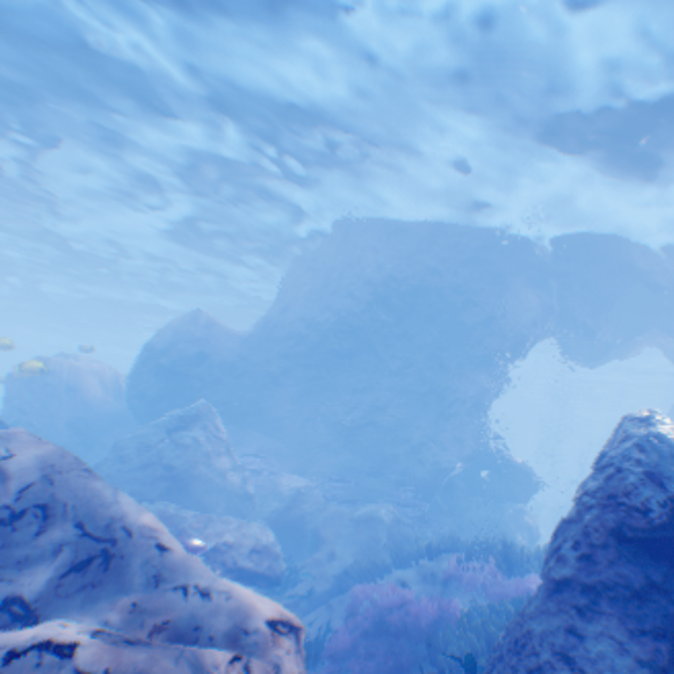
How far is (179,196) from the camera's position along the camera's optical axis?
25.7 m

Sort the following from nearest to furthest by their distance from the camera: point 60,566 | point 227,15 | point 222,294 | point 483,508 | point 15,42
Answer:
point 60,566 < point 227,15 < point 15,42 < point 483,508 < point 222,294

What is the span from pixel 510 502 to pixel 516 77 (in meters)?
15.0

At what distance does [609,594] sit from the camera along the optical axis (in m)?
5.81

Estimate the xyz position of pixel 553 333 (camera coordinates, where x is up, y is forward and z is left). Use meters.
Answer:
(0.07, 25.03, -8.60)

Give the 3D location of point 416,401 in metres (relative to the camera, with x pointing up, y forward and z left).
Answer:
(-2.40, 23.35, -2.94)

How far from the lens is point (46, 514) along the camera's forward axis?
6.95m

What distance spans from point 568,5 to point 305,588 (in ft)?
44.7

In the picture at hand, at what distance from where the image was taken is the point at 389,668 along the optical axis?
11.3 metres

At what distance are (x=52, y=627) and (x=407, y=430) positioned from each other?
18.8 meters

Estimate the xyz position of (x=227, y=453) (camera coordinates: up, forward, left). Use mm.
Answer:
(-3208, 18066, 2810)

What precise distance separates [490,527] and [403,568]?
24.2 ft

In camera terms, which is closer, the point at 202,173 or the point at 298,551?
the point at 298,551

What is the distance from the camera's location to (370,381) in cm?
2324

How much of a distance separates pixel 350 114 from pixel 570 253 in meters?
9.80

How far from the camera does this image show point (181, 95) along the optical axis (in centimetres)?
1869

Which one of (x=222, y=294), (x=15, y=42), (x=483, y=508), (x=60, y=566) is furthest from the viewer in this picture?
(x=222, y=294)

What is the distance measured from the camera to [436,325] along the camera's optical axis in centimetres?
2385

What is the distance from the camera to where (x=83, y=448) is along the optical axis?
79.8ft

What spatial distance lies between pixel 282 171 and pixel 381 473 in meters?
10.1

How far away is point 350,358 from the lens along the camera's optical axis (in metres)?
23.4

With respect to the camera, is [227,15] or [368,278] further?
[368,278]

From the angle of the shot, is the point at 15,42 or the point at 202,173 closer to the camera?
the point at 15,42
